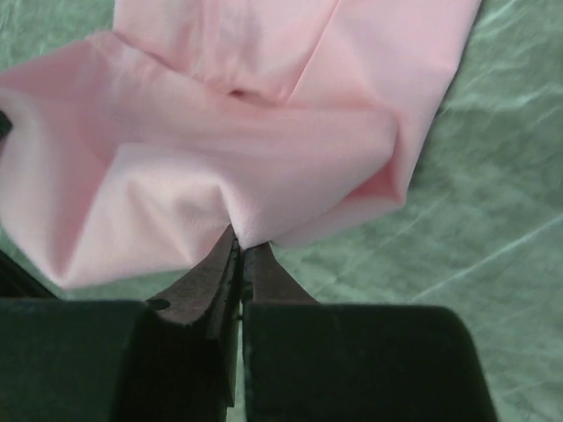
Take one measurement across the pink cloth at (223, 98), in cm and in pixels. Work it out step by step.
Real span ≈ 25.0 cm
Opposite edges: (9, 137), (459, 57)
Span in pixels = √((459 - 9)² + (137 - 57)²) = 457 px
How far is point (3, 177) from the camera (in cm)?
21.0
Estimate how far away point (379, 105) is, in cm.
21.2
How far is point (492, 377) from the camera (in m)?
0.231
